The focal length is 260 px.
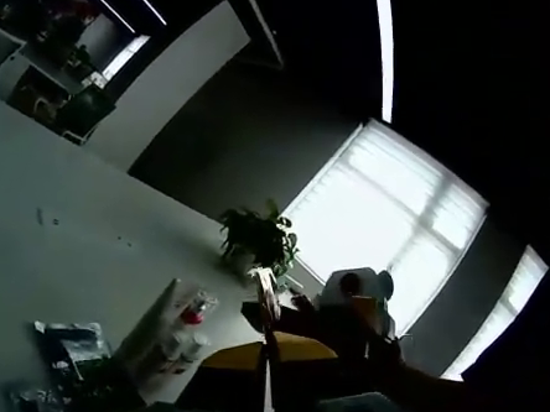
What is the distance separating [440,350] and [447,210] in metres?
1.384

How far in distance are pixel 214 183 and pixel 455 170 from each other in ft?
9.084

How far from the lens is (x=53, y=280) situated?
0.293 metres

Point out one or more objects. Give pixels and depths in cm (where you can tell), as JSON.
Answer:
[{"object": "bright window", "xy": [389, 217]}, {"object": "thin amber sachet", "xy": [261, 291]}, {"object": "white tube", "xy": [172, 345], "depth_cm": 27.7}, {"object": "potted plant", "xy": [258, 241], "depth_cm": 111.9}, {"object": "small red-capped bottle", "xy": [188, 317], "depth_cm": 32.9}]

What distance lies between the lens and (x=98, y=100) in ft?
5.444

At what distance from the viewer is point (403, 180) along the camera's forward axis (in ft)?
8.289

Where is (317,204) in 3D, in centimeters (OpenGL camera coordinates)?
(45.2, 1.5, -274.6)

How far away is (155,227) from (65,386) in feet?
2.378

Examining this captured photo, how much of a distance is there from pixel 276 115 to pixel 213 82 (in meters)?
1.409

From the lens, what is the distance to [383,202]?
8.295 feet

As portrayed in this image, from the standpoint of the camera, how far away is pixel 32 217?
0.344 meters

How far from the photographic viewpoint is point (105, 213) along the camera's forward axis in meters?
0.627

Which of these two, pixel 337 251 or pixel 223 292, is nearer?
pixel 223 292

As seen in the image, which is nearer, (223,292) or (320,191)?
(223,292)

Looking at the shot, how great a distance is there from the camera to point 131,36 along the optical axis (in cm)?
452.6

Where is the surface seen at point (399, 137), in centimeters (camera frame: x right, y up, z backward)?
(141.4, 77.5, -265.5)

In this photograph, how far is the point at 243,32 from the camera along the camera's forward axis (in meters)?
2.704

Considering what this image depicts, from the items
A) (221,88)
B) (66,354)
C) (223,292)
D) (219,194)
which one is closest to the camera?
(66,354)
